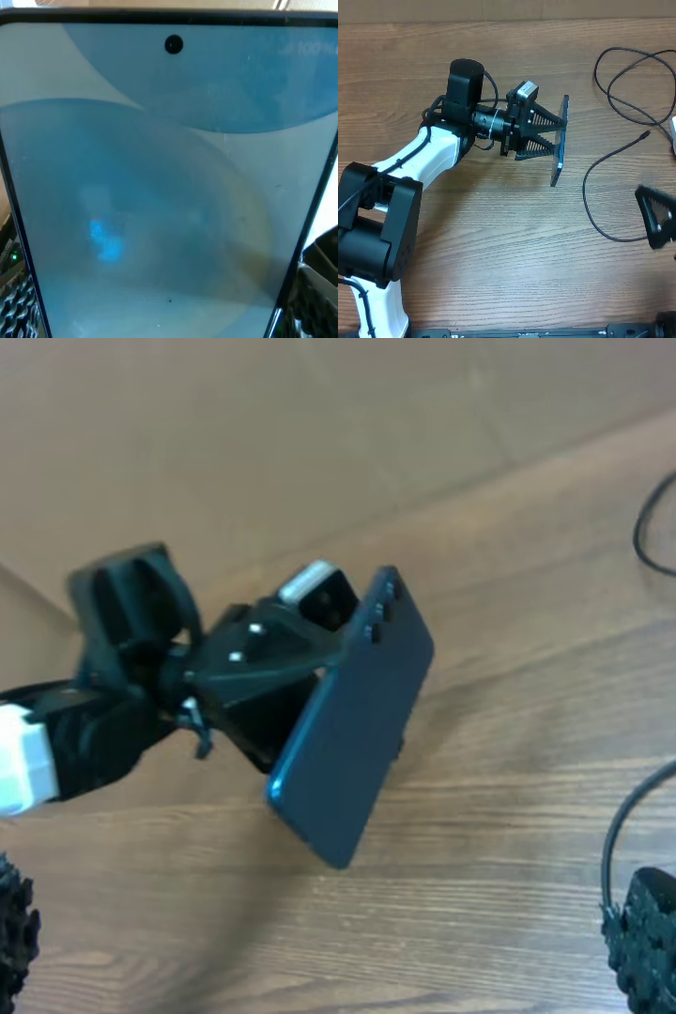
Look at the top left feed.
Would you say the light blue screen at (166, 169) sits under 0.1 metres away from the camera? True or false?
true
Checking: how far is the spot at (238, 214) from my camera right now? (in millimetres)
77 millimetres.
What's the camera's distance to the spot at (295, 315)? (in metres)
I'd estimate 0.085 metres.
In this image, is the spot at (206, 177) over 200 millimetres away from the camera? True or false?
false
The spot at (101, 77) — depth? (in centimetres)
Its depth is about 6.0 centimetres.
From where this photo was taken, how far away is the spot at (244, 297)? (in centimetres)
Roughly 8.9 centimetres from the viewpoint.
